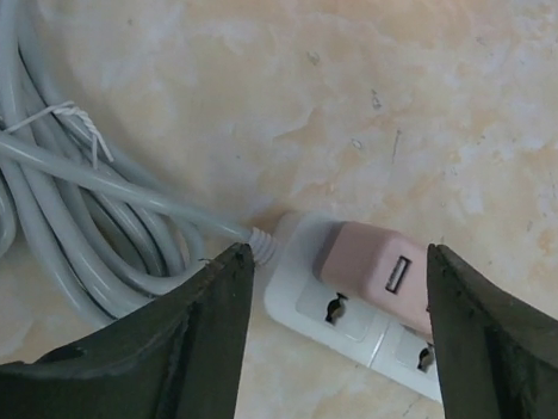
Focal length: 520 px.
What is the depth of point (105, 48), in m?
0.214
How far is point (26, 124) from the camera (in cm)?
17.2
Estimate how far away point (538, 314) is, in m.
0.097
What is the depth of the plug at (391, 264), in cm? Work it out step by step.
Real size ≈ 2.5 cm
Edges: (371, 303), (406, 236)
Size in the image = √((406 − 371)² + (303 − 236)²) = 76 px
Distance from the camera = focal length × real size ÷ size in the image = 520 × 2.5 ÷ 76 = 17.1 cm
